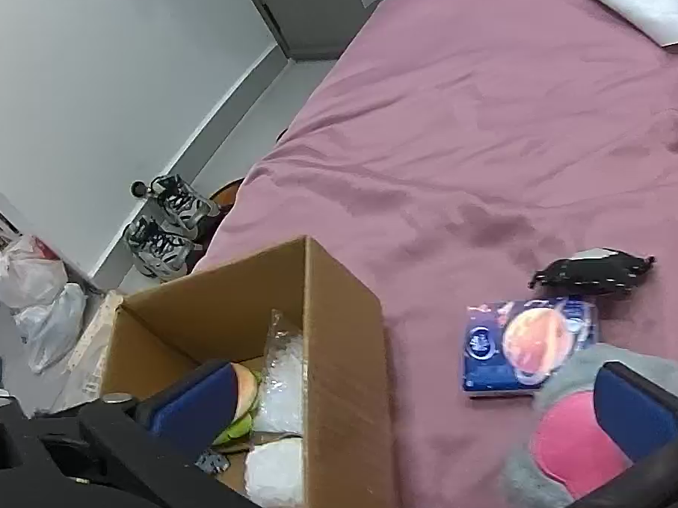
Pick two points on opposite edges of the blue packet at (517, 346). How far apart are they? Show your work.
Actual size ≈ 7.0 cm
Endpoints: (463, 351), (595, 341)
Size in the image = √((595 - 463)² + (351 - 341)²) = 132 px
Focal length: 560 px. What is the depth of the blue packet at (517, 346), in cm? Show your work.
Depth = focal length · actual size / size in the image = 560 · 7.0 / 132 = 29.7 cm
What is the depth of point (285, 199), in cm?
46.4
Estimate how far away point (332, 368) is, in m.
0.254
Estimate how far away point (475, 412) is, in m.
0.289
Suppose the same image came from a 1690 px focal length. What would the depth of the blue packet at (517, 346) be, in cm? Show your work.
Depth = focal length · actual size / size in the image = 1690 · 7.0 / 132 = 89.6 cm
